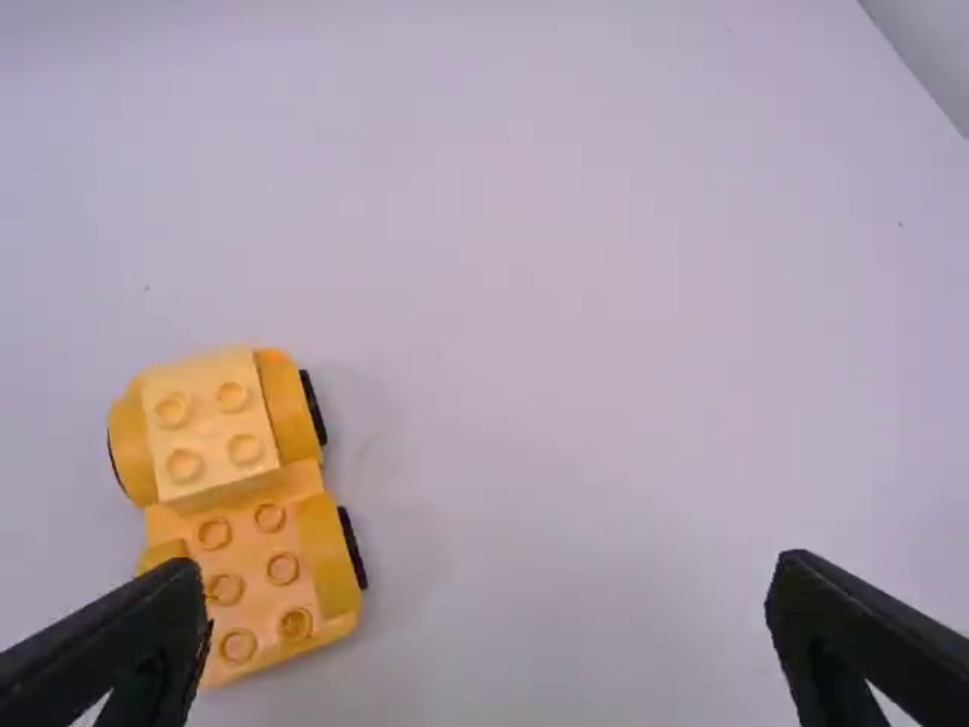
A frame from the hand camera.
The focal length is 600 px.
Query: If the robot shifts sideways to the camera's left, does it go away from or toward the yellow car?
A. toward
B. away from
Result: A.
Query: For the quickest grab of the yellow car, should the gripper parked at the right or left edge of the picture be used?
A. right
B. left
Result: B.
